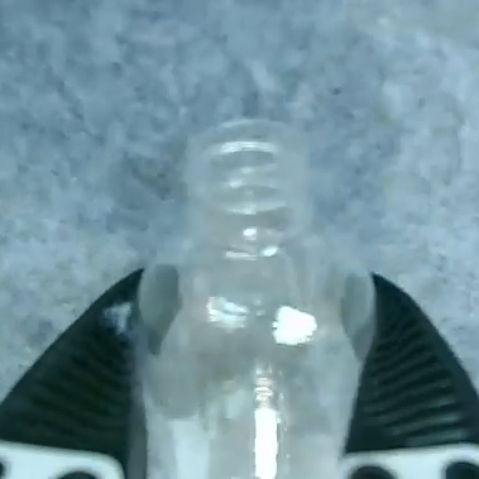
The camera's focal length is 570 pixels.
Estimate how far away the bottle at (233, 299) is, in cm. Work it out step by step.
Actual size: about 4.5 cm
Endpoints: (138, 299), (373, 299)
Apparent size = 373 - 138 = 235 px
Depth = focal length * actual size / apparent size = 570 * 4.5 / 235 = 10.9 cm
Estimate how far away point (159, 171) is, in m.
0.115
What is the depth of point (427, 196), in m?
0.112
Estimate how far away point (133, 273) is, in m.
0.117
